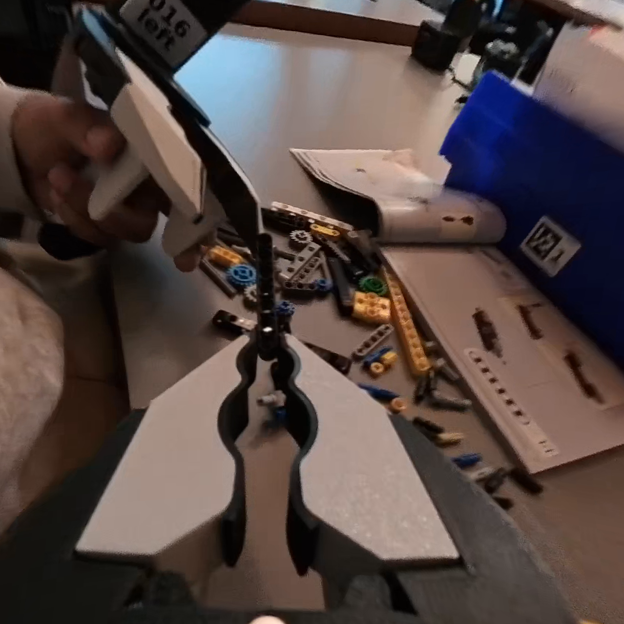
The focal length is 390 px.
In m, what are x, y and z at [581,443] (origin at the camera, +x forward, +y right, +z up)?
(0.235, 0.152, -0.078)

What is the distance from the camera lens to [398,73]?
28.36 inches

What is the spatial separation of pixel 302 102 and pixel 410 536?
55.2cm

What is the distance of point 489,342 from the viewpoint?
28.0cm

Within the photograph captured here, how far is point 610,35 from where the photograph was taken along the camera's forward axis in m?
0.336

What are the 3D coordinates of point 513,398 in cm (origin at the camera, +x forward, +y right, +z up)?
(24.8, 12.0, -5.5)

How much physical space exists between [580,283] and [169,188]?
305 mm

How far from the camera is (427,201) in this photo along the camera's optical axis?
34.9cm

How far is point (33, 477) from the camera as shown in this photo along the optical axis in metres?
0.152

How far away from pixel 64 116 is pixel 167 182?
0.106 m

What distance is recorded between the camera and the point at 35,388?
0.150 meters

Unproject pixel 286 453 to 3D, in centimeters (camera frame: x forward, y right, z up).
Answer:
(18.8, -1.3, -7.2)

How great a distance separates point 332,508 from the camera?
0.068 metres

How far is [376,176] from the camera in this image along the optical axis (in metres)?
0.424

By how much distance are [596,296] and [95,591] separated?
0.355m

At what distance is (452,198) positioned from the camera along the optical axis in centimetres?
36.8
